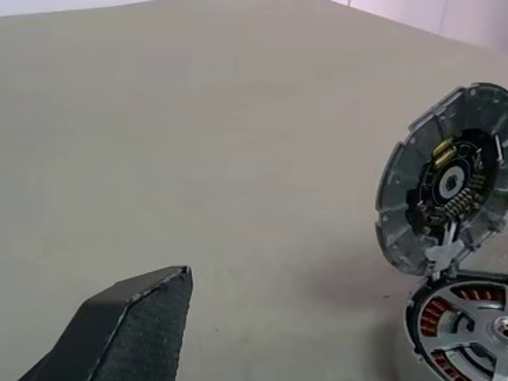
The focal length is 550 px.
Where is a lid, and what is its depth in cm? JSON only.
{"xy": [450, 180], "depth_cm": 23.6}
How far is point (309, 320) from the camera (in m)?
0.276
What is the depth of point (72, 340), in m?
0.069
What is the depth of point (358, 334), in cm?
27.4
